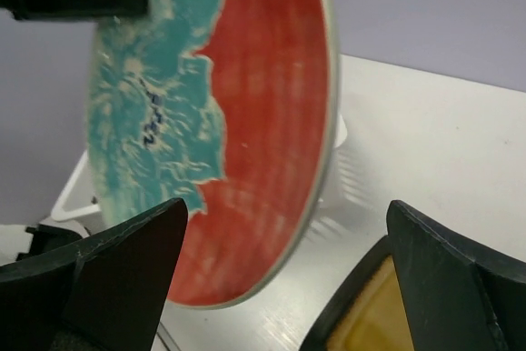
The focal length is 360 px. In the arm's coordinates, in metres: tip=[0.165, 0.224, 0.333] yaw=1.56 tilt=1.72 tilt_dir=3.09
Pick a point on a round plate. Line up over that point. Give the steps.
Round plate: at (213, 105)
Where the gripper would land: (284, 207)
Offset right in the picture ~ -0.037 m
Offset up in the picture ~ 0.063 m
Picture right, in the arm's axes = (cos(yaw), sin(yaw)) = (cos(1.56), sin(1.56)) = (0.011, 1.000)
Picture up, in the arm's axes = (-sin(yaw), cos(yaw)) = (-1.000, 0.011)
Move = offset right * picture right + offset up * picture up = -0.037 * (0.011, 1.000) + 0.063 * (-1.000, 0.011) = (-0.063, -0.036) m
New position = tip + move = (0.165, 0.224) + (-0.063, -0.036) = (0.102, 0.188) m
Length of the move = sqrt((-0.063)**2 + (-0.036)**2) = 0.073 m
Lined up to begin with (within 0.02 m)? 0.073 >= 0.02, so no
